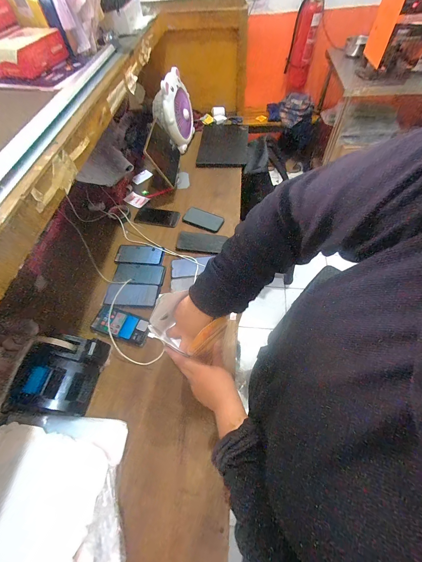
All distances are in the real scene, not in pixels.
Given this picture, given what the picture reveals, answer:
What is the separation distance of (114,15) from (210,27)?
485 mm

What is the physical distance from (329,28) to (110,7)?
1.413 metres

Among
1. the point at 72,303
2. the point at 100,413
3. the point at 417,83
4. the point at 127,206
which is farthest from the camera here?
the point at 417,83

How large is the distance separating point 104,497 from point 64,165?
64.2cm

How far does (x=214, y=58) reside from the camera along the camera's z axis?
3.965 ft

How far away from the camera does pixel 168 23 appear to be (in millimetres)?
1121

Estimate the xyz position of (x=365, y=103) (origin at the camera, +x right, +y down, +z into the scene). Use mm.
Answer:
(761, -873, 1181)

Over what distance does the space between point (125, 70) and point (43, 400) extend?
88.9 centimetres

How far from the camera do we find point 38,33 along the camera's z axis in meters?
0.607

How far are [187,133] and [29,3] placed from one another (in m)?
0.578

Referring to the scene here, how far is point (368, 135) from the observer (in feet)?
4.610

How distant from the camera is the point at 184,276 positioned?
746 millimetres

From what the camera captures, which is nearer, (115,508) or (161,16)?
(115,508)

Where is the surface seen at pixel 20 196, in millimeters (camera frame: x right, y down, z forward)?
(-303, -135, 384)

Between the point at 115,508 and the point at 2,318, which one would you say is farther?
the point at 2,318

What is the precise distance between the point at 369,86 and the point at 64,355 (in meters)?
1.702

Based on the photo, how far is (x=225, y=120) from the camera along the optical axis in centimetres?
114.9

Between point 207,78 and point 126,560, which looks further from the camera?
point 207,78

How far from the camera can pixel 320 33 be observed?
4.812 ft

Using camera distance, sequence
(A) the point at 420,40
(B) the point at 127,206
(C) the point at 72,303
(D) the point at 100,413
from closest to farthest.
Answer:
(D) the point at 100,413, (C) the point at 72,303, (B) the point at 127,206, (A) the point at 420,40

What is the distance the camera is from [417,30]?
1.023 meters

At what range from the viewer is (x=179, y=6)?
1085 millimetres

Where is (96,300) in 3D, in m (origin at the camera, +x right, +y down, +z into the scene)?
(-0.346, 0.058, 0.728)
